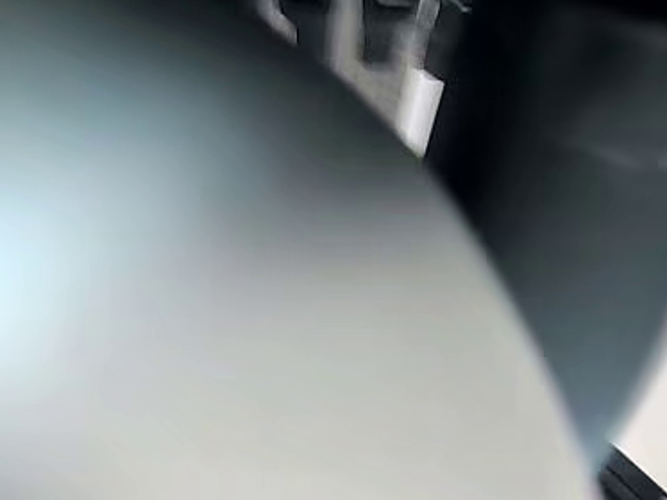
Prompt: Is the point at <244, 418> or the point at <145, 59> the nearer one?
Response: The point at <145, 59>.

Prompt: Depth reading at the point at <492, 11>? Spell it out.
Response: Forty-three millimetres.

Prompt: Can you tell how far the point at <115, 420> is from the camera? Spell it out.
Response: Sixty-one millimetres.

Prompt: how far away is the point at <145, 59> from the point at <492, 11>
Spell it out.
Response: Twenty-eight millimetres.

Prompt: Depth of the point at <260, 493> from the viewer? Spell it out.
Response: Sixty-two millimetres.

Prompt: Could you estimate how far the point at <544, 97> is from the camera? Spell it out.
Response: Forty-two millimetres.

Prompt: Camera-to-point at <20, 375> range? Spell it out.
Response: Fifty-nine millimetres.

